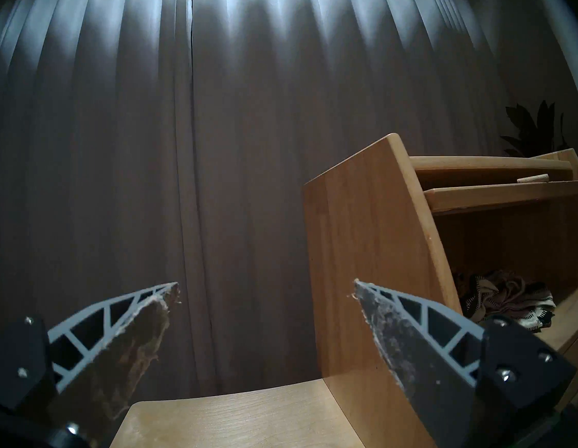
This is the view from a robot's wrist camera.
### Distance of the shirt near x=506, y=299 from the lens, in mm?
The camera is 284 mm from the shirt near x=506, y=299.

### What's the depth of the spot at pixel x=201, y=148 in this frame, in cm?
98 cm.

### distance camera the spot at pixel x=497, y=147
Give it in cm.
Around 127 cm.

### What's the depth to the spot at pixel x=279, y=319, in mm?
Roughly 966 mm from the viewpoint.

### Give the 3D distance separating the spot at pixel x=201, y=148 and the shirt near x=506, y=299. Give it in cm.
Around 102 cm.

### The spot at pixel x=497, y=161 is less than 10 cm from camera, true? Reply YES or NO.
NO

